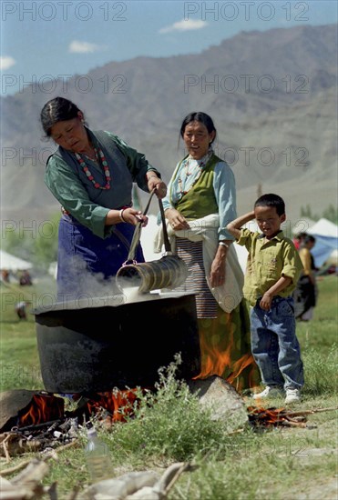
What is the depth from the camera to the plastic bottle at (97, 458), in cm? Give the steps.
Edges: (89, 428), (103, 480)
Physical span parallel to the image plane ≈ 24.4 cm
Apparent span = √((103 - 89)² + (480 - 428)²) = 54 px
Focal length ≈ 970 px
Distance from the camera = focal length × physical span / apparent span = 970 × 24.4 / 54 = 438.3 cm
